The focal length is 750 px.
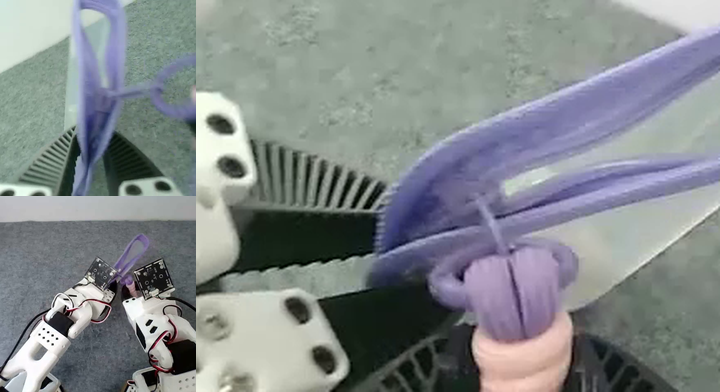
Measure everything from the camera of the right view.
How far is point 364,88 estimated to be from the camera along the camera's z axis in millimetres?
432

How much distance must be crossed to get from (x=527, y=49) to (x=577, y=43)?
3.3 centimetres

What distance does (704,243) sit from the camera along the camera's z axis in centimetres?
38.8

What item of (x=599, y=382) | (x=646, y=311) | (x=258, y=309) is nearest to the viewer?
(x=599, y=382)

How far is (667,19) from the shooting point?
0.485 m

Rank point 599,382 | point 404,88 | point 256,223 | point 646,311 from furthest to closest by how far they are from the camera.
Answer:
1. point 404,88
2. point 646,311
3. point 256,223
4. point 599,382

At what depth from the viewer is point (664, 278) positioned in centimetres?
37.4

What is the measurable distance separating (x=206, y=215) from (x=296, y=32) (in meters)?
0.332

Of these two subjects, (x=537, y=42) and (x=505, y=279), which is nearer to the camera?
(x=505, y=279)

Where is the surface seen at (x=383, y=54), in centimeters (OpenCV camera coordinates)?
(-4.2, -8.2, 44.8)

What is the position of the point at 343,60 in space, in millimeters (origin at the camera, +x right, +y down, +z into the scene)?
(-64, -77, 442)

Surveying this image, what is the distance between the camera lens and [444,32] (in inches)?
18.16

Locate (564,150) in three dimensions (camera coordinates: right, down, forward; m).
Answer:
(0.020, -0.009, 0.141)

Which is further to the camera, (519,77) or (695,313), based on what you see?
(519,77)

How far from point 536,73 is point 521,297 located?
34.1 centimetres

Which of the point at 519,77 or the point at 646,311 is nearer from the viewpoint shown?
the point at 646,311

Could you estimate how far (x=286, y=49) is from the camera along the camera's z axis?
1.454 feet

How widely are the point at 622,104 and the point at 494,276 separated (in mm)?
44

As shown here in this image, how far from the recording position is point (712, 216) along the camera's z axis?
0.399 meters

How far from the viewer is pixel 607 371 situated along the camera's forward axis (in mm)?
117

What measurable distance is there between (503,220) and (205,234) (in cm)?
5.0

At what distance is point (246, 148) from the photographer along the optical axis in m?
0.158

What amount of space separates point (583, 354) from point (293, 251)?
0.078 meters
